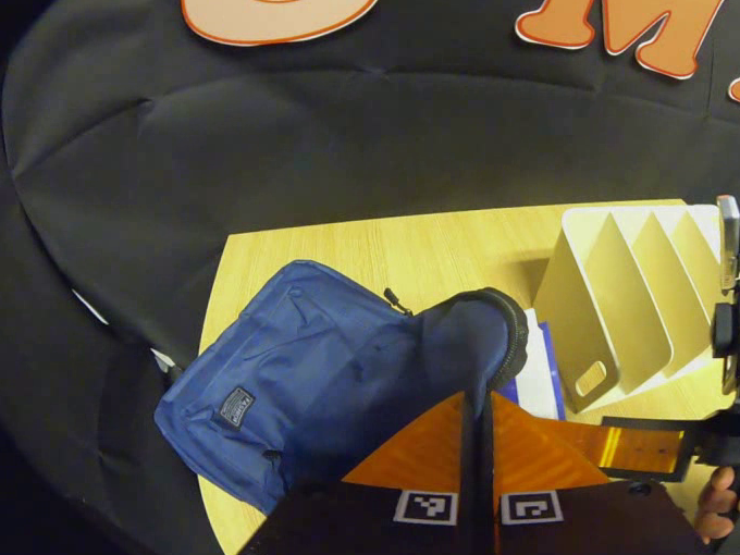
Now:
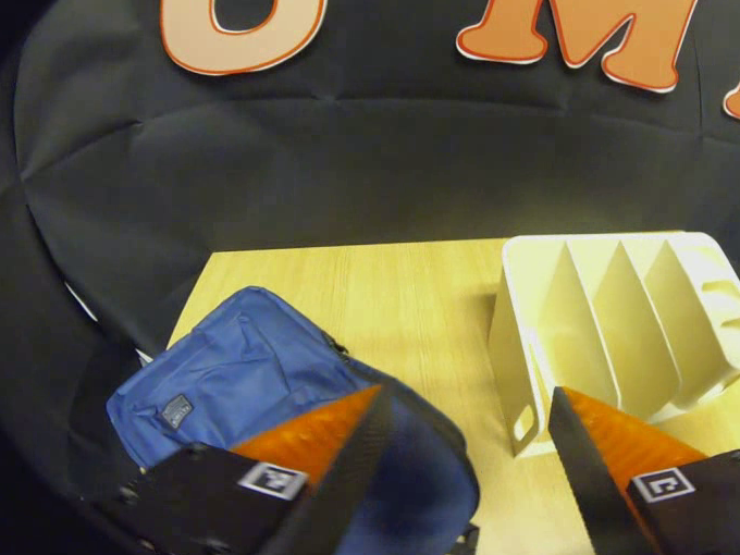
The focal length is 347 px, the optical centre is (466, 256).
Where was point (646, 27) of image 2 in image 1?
[678, 23]
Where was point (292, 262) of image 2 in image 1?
[320, 238]
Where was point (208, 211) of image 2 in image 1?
[226, 191]
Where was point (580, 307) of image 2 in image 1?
[627, 271]
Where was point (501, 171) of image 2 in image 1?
[533, 145]
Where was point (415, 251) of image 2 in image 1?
[446, 223]
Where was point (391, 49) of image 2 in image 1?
[447, 26]
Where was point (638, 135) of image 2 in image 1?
[655, 116]
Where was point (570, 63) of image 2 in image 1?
[611, 51]
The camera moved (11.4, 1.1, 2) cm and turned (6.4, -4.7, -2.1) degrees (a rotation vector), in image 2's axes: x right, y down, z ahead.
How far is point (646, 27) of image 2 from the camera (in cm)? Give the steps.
Same point in image 1: (678, 23)
Lens distortion: too large to triangulate
Depth ~ 34.5 cm
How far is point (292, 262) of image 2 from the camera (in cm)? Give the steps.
Same point in image 1: (320, 238)
Lens distortion: too large to triangulate
Depth ~ 61.0 cm
